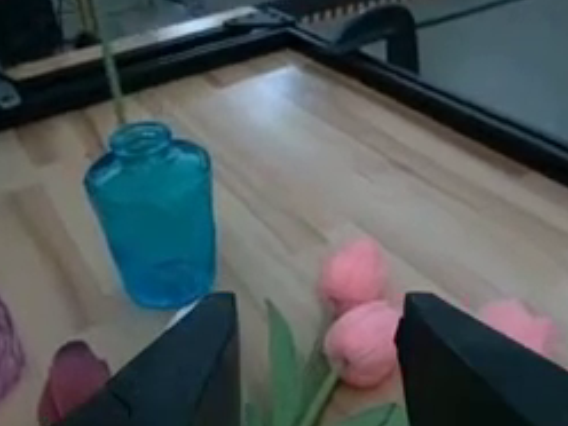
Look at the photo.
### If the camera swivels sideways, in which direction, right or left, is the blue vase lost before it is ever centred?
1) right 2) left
1

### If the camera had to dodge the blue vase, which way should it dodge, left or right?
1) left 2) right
2

